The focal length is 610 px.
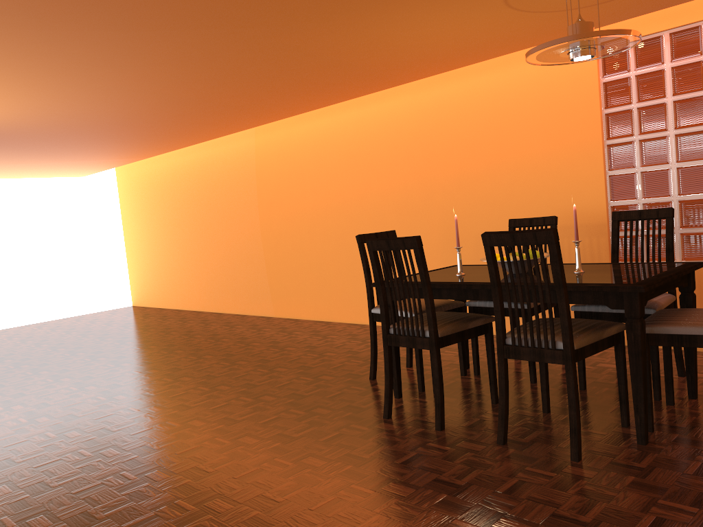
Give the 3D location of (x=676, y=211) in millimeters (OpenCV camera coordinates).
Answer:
(1757, -280, 3290)

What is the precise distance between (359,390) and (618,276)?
4.67ft

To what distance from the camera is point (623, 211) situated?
299 centimetres

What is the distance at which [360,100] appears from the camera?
15.6ft

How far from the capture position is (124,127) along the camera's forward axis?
4515 mm

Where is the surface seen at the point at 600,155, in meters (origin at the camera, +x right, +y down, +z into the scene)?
(1.44, -0.62, 3.52)

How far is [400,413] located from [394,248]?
780 millimetres

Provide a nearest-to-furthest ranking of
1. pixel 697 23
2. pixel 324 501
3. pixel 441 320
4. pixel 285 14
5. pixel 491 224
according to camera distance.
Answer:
pixel 324 501
pixel 285 14
pixel 441 320
pixel 697 23
pixel 491 224

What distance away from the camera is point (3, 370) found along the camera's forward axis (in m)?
4.60

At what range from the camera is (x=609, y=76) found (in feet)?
11.3

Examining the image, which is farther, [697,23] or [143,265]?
[143,265]

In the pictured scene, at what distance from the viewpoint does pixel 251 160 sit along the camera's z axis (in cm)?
585

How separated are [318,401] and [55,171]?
203 inches

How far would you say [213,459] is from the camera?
2.41 meters

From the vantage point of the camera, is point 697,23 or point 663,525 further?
point 697,23

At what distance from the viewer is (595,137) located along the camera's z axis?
3.52 m

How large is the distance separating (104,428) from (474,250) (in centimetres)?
256

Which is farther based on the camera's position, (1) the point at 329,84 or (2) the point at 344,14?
(1) the point at 329,84

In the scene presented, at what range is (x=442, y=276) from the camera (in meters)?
2.89

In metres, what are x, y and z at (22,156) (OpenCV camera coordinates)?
(-2.92, -0.96, 5.41)

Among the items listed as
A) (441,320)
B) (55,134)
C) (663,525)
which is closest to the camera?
(663,525)

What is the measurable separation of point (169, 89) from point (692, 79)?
2.81 metres

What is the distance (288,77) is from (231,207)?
9.61ft
